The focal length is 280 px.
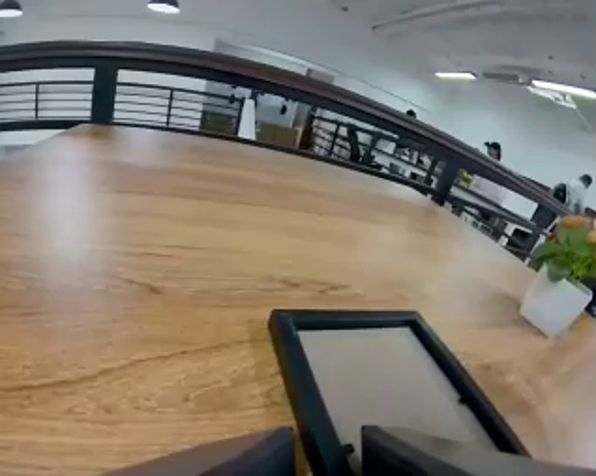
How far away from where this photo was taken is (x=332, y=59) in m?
5.586

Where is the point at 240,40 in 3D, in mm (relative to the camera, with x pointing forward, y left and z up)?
(5280, 1170, 3984)

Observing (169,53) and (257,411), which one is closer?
(257,411)

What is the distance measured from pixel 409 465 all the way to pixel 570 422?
8.03 inches

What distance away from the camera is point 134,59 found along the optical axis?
682 millimetres

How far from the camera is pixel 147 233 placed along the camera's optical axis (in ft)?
0.742

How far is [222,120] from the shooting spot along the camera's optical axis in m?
5.681

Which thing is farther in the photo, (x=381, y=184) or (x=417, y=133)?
(x=417, y=133)

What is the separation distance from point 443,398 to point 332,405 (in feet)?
0.226

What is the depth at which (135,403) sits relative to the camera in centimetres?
9.7

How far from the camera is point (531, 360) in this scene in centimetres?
19.4

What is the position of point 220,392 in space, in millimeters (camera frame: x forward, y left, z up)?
(113, 36, -68)

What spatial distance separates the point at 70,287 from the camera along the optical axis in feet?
0.481

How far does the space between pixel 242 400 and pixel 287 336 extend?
0.134 ft

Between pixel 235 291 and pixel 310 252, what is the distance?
0.102 metres

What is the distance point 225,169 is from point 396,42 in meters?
6.936

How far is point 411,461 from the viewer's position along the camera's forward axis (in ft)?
0.195

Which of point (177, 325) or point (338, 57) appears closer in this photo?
point (177, 325)

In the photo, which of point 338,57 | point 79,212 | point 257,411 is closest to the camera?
point 257,411

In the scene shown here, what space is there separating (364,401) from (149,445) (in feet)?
0.316

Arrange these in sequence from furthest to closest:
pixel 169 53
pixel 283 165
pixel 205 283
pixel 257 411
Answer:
pixel 169 53
pixel 283 165
pixel 205 283
pixel 257 411

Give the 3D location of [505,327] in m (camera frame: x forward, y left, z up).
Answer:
(0.238, -0.215, -0.085)

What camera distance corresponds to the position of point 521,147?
428.3cm
